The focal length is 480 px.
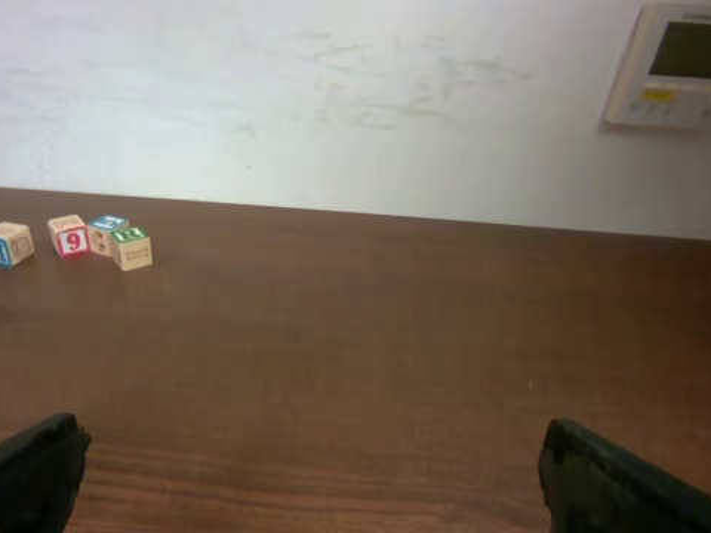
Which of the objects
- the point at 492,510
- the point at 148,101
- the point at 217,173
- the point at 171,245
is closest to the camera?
the point at 492,510

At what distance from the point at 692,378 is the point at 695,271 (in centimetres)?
23.2

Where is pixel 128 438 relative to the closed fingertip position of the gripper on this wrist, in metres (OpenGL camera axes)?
(-0.132, -0.073, -0.191)

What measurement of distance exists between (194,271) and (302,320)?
0.13m

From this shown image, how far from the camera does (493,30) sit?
21.06 inches

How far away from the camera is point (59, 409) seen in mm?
297

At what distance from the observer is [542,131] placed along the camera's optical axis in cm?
59.7

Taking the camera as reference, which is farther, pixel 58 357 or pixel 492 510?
pixel 58 357

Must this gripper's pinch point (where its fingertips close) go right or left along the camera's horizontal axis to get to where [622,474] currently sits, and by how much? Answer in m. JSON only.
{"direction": "right", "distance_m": 0.049}

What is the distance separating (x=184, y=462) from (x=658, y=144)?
634 millimetres

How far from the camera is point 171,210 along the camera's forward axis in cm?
57.9

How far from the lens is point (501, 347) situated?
41.9cm

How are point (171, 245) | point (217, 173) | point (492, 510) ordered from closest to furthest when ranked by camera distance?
point (492, 510)
point (171, 245)
point (217, 173)

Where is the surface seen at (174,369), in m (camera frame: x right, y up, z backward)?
(-0.134, -0.076, -0.344)

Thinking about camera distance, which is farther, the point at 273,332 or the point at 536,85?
the point at 536,85

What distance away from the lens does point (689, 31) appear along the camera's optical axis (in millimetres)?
542

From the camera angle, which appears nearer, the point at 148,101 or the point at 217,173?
the point at 148,101

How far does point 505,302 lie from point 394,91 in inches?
10.64

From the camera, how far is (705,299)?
538mm

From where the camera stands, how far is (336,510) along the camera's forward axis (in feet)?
0.87

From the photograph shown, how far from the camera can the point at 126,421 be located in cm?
29.7

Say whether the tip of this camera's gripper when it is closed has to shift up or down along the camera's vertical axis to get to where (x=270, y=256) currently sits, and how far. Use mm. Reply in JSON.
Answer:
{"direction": "up", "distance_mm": 45}

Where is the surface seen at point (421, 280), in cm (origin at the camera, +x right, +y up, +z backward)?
(6.6, -1.4, -50.1)

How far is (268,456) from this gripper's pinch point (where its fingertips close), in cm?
21.7

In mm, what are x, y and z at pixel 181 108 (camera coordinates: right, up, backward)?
(-207, 188, -552)

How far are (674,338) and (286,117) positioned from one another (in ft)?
1.50

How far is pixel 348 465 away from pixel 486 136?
1.450 ft
